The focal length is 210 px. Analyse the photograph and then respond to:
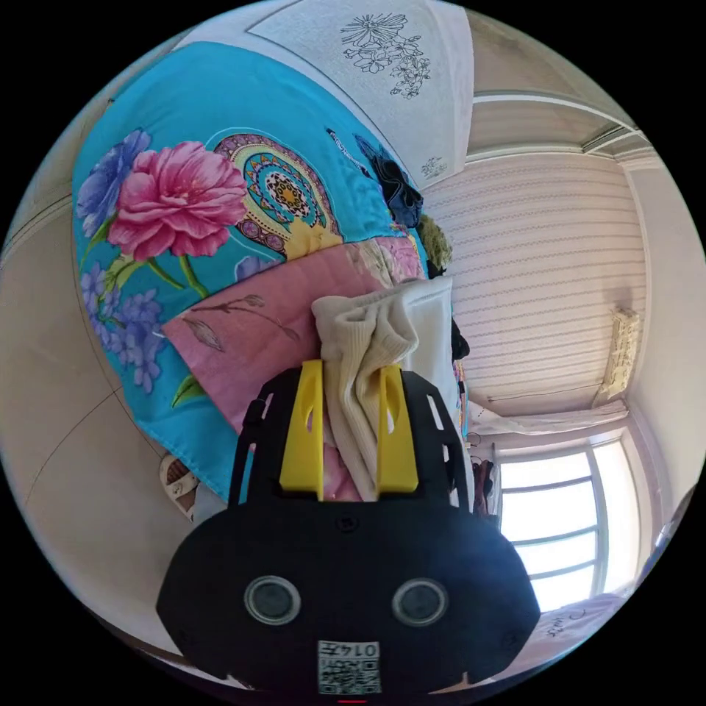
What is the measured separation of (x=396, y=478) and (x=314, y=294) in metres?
0.172

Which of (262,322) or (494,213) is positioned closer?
(262,322)

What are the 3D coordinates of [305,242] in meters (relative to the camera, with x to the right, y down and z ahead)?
(-0.052, -0.124, 0.192)

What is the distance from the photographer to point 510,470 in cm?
189.2

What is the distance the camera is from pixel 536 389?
1904 mm

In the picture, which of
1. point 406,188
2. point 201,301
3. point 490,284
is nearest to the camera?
point 201,301

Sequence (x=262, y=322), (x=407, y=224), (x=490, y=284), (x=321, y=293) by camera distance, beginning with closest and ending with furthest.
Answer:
(x=262, y=322)
(x=321, y=293)
(x=407, y=224)
(x=490, y=284)

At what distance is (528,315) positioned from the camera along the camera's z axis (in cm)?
160.5

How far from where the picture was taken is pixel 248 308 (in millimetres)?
136

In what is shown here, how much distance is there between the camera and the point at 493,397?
2.218 meters

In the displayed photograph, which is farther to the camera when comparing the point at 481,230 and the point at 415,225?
the point at 481,230

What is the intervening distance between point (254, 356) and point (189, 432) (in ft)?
0.278

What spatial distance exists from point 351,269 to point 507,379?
8.280ft

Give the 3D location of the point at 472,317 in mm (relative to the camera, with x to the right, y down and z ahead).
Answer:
(1188, -442, 1884)

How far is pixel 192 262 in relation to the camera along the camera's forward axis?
106 mm

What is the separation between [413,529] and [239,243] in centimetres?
19.4

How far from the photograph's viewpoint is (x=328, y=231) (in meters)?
0.236

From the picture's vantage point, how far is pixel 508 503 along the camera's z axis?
1.598 meters

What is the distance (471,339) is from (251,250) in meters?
2.294

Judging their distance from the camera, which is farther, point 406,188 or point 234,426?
point 406,188

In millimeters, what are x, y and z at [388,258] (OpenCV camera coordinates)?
(74, -229, 428)

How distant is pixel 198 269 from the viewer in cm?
11.0

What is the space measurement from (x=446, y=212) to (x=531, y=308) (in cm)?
122.5
